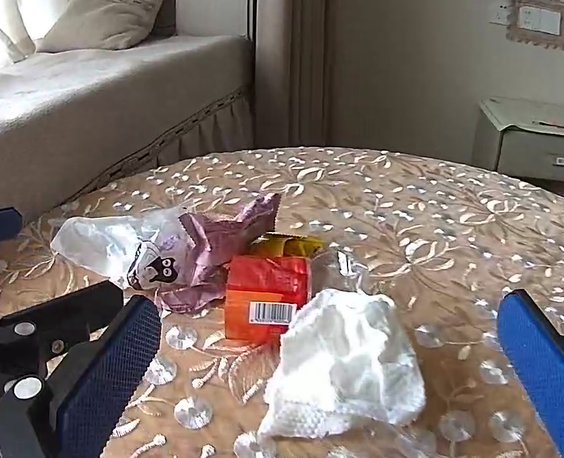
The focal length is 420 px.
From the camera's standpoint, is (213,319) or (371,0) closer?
(213,319)

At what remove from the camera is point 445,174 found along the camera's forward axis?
1.797 feet

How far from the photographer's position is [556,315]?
29.7 cm

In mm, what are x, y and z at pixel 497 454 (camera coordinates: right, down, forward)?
(124, 142, 202)

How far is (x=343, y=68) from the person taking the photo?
1459 mm

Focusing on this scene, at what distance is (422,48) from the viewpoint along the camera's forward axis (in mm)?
1351

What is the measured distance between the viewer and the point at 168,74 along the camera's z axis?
2.421ft

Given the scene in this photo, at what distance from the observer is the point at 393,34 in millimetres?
1353

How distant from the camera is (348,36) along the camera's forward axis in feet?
4.57

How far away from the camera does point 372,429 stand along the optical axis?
232 millimetres

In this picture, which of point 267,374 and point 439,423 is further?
point 267,374

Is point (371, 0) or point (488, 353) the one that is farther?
point (371, 0)

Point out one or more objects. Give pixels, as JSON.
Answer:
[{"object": "window seat", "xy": [72, 106]}]

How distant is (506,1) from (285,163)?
1.22 meters

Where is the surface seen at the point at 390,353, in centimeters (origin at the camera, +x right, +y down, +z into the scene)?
(5.8, 6.9, 21.7)

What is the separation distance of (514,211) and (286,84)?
0.75 meters

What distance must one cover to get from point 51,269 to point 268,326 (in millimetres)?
242

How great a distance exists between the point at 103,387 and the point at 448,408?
0.750ft
